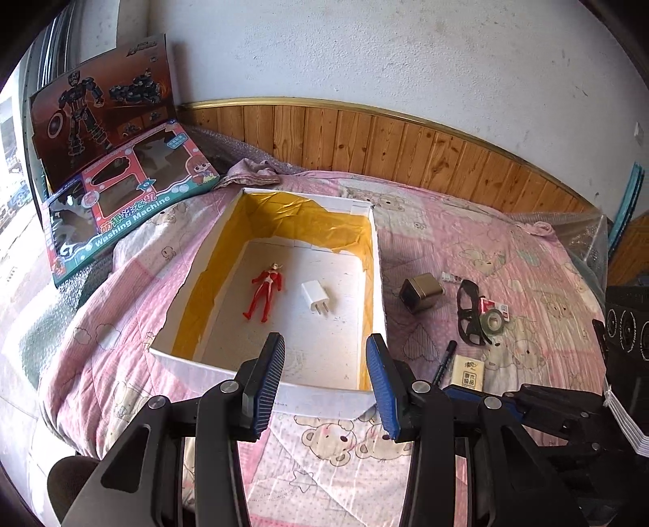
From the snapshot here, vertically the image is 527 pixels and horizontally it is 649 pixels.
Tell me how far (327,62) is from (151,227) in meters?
0.586

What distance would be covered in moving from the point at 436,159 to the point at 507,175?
10.20 inches

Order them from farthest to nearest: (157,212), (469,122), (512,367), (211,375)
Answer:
1. (469,122)
2. (157,212)
3. (512,367)
4. (211,375)

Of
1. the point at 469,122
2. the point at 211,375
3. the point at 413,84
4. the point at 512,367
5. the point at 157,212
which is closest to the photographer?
the point at 211,375

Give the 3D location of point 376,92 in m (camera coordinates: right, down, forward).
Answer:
(0.137, -0.482, 0.519)

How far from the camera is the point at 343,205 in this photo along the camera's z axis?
0.403m

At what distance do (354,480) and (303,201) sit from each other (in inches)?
16.28

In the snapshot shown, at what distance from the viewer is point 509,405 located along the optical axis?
0.106 m

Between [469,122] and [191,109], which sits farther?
[191,109]

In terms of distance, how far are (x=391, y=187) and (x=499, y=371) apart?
0.563 metres

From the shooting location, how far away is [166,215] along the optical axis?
443mm

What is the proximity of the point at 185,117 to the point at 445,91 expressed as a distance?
30.81 inches

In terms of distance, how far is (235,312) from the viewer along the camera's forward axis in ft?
1.195

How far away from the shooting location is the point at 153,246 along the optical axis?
395 millimetres

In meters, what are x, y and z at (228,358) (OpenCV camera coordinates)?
(-0.133, 0.116, 0.314)

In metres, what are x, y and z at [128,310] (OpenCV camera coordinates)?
(-0.347, 0.062, 0.339)

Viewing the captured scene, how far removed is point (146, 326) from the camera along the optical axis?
0.326 meters

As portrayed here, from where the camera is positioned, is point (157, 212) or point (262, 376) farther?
point (157, 212)

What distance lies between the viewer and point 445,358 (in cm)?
33.3

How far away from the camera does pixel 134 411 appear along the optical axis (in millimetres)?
230

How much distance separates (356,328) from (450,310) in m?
0.184

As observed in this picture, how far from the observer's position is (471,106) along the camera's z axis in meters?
0.484

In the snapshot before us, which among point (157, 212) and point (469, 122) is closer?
point (157, 212)
